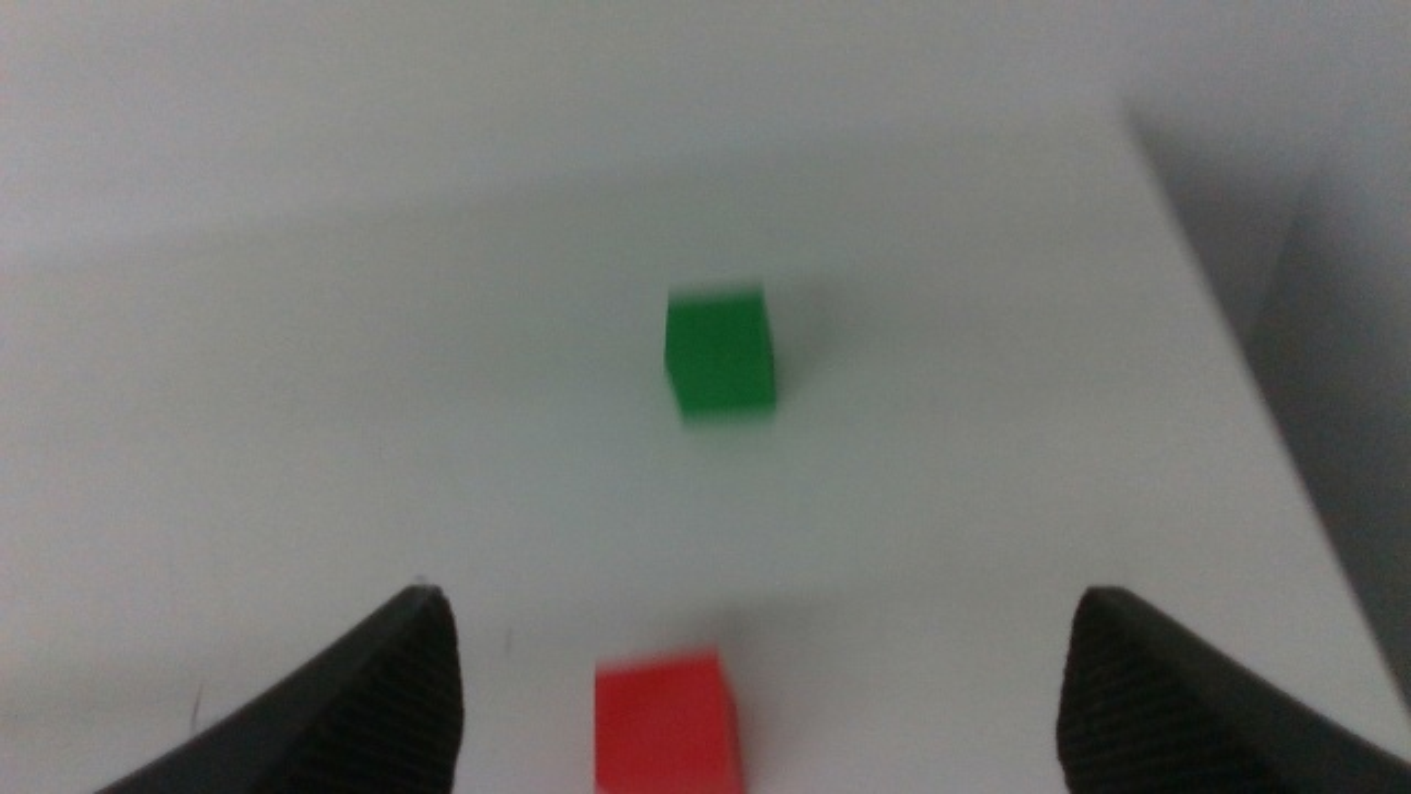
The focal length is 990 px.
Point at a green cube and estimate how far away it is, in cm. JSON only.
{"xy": [717, 320], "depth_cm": 50.6}
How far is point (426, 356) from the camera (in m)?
0.600
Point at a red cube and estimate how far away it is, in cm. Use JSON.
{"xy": [664, 709], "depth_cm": 36.9}
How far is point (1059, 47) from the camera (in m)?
0.606
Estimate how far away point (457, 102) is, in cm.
62.3
